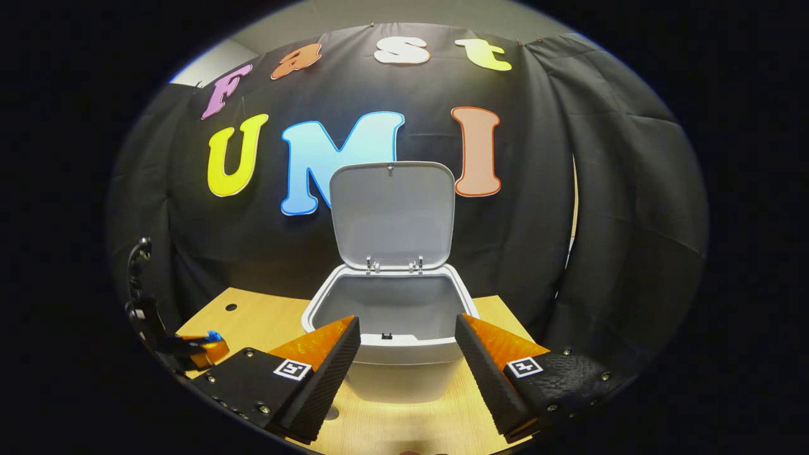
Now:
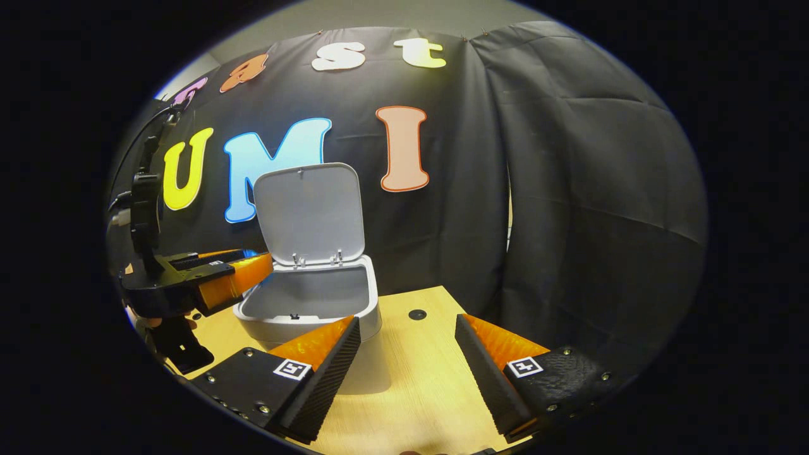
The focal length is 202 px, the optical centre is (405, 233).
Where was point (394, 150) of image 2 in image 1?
[468, 152]
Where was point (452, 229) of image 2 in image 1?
[518, 238]
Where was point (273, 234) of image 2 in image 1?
[348, 233]
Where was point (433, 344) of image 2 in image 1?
hidden
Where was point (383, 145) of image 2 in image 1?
[458, 146]
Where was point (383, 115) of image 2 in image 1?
[458, 115]
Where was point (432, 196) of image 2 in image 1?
[501, 204]
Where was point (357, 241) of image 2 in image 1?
[442, 249]
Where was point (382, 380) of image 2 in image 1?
[435, 390]
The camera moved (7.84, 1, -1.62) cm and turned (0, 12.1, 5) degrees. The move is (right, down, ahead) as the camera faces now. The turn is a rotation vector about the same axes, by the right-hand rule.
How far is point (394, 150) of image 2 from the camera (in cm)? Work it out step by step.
In image 1: (468, 152)
Lens distortion: too large to triangulate
Depth by eye ~ 53.3 cm
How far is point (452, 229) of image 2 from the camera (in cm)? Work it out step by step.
In image 1: (518, 238)
Lens distortion: too large to triangulate
Depth by eye ~ 66.7 cm
